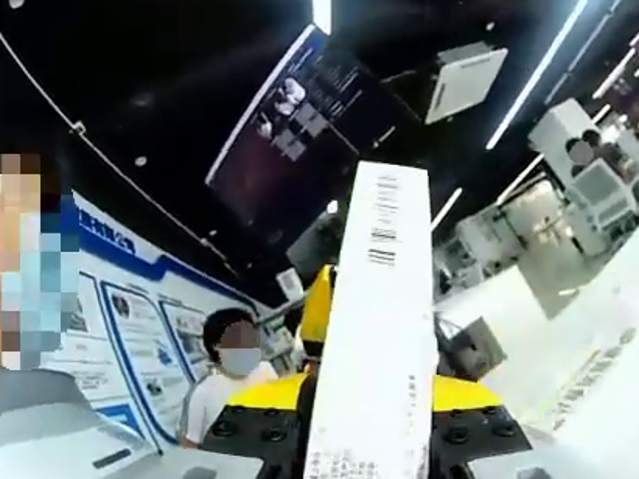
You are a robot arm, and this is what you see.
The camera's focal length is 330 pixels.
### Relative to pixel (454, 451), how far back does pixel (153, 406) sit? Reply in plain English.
Along the optical axis, pixel (153, 406) is offset behind pixel (454, 451) by 1.35 m.

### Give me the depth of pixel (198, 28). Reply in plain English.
Measured from the camera, pixel (198, 28) is 1.60 m away.

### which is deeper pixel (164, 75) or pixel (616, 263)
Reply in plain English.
Of pixel (164, 75) and pixel (616, 263), the one with the larger depth is pixel (164, 75).

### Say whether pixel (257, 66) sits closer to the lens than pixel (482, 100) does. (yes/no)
yes

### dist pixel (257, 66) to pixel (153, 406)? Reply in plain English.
The straight-line distance between pixel (257, 66) and pixel (153, 406) is 2.19 m.

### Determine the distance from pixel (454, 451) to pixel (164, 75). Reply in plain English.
A straight line from pixel (454, 451) to pixel (164, 75) would be 2.29 m long.

